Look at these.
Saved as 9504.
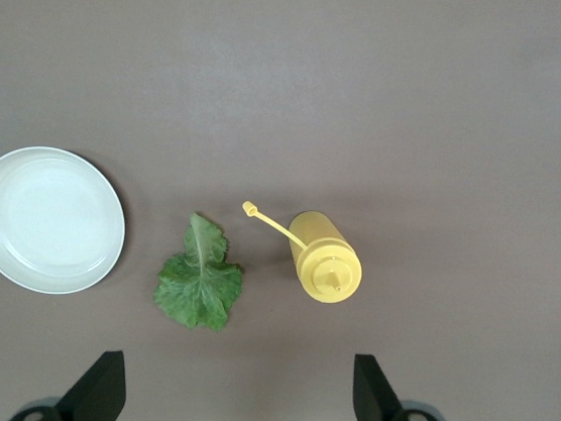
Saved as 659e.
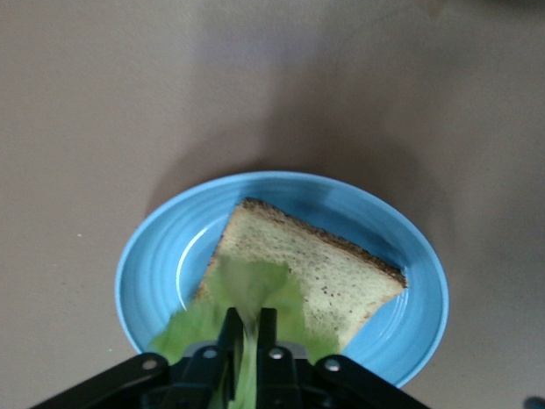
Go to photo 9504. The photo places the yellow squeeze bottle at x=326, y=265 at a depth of 37.6 cm.
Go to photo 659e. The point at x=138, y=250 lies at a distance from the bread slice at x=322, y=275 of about 10.7 cm.
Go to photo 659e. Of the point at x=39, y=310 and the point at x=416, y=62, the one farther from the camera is the point at x=39, y=310.
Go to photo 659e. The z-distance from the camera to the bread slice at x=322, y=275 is 19.2 cm.
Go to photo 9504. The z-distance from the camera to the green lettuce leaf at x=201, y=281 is 53.0 cm.
